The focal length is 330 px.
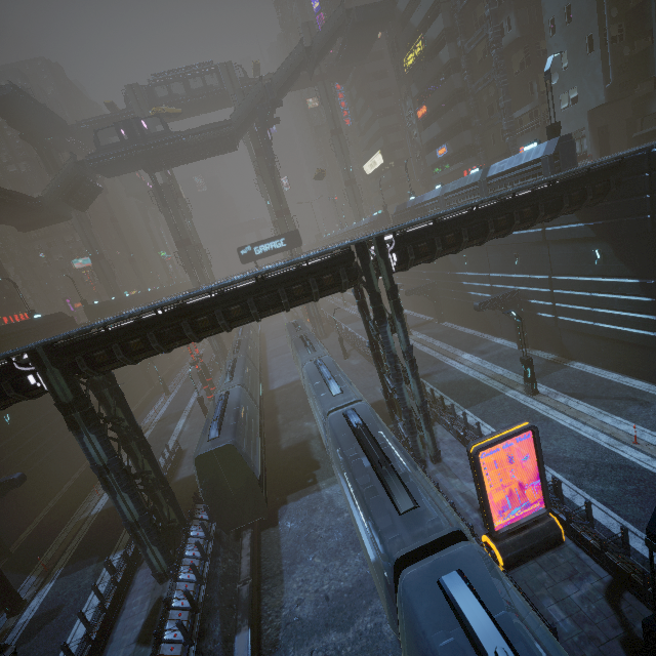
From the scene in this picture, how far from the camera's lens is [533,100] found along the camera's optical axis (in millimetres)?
33594

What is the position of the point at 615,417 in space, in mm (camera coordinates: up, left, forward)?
(-4495, -14408, 16438)

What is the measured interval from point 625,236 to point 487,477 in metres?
14.0

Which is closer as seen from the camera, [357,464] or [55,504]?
[357,464]

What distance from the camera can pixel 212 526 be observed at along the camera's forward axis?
17750 mm

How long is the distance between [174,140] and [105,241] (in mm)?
50084

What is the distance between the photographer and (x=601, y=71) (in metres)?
25.9

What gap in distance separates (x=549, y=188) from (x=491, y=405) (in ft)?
40.9

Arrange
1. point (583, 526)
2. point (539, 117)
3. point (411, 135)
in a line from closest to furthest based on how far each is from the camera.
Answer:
point (583, 526)
point (539, 117)
point (411, 135)

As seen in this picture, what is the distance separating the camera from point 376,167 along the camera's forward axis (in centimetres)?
6725

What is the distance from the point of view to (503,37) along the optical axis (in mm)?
32688

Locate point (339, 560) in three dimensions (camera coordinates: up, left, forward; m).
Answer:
(-10.53, -0.53, 14.88)

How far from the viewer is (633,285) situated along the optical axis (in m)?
16.9

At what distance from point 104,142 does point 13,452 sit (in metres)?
60.3

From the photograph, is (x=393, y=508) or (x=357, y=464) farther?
(x=357, y=464)

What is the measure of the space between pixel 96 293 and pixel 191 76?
44464 millimetres

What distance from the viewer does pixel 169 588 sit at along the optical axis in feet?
48.8

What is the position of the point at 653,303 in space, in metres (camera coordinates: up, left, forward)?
(1.20, -16.25, 16.38)

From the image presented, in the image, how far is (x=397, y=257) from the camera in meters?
14.2

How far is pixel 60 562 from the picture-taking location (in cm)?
1878

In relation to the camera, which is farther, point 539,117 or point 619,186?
point 539,117

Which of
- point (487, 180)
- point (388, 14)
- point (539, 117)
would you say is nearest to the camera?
point (487, 180)

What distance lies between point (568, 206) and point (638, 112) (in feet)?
64.8
